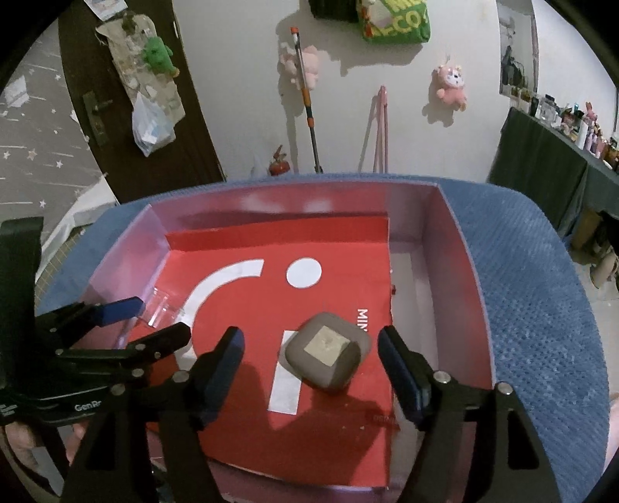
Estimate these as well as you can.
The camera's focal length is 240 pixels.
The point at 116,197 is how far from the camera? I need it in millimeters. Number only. 672
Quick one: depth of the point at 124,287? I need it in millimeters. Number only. 205
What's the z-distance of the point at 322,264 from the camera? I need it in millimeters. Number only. 215
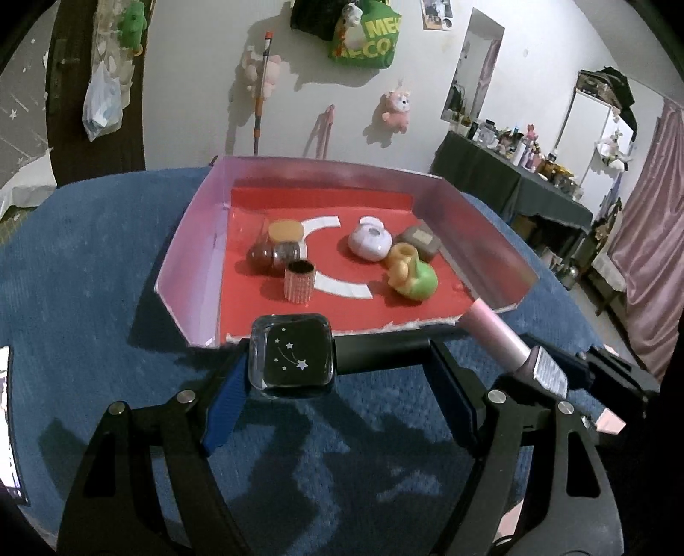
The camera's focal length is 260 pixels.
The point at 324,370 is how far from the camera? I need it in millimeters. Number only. 97
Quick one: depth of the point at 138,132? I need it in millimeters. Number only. 945
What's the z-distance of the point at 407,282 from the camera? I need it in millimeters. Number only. 234
